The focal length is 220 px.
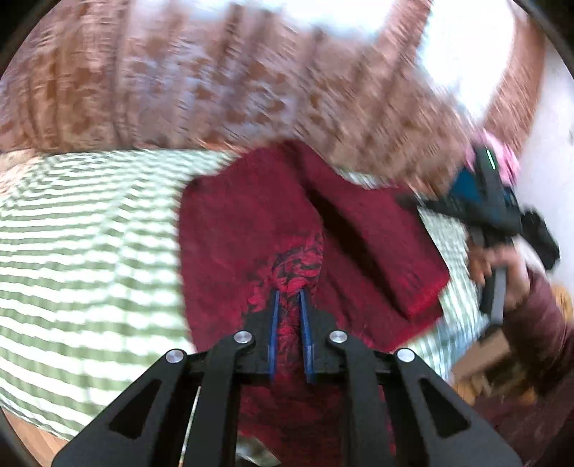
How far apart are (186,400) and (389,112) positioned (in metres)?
0.73

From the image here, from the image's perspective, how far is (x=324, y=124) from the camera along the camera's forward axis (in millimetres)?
547

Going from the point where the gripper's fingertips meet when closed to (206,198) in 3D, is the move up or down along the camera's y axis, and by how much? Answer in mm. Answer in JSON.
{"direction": "up", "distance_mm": 96}

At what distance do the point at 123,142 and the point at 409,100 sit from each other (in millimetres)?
823

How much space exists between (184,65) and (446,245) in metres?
0.82

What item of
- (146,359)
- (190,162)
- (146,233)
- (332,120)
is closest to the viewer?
(146,359)

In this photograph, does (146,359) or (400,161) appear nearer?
(146,359)

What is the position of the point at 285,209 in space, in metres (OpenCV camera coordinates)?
(-0.001, -0.043, 0.307)

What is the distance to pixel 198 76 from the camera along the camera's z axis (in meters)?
0.36

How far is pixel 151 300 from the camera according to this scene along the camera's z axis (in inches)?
8.01

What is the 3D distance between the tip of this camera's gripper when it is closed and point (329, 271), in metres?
0.15

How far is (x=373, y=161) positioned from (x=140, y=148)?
2.409 feet

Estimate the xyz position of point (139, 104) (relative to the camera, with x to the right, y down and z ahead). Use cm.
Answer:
(-34.2, -31.5, 35.8)

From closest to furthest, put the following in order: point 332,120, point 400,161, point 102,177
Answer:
point 102,177 < point 332,120 < point 400,161

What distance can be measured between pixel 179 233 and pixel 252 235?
10.0cm

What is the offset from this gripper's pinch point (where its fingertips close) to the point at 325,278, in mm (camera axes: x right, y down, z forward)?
(48, 11, 131)

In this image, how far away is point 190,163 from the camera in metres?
0.42

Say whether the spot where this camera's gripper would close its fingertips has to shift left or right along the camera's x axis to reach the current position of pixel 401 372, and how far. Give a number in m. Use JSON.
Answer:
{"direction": "right", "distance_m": 0.038}

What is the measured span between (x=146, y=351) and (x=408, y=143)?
85.4 centimetres

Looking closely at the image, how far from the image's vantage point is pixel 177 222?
0.29 metres

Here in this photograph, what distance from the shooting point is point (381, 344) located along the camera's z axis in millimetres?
213

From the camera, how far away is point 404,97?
1.614 feet

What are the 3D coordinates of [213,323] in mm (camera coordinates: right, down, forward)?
(-70, 80, 194)

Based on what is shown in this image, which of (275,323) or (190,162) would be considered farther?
(190,162)

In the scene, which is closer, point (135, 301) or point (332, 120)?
point (135, 301)

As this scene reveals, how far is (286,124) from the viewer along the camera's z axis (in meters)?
0.54

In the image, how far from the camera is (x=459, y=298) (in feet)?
1.24
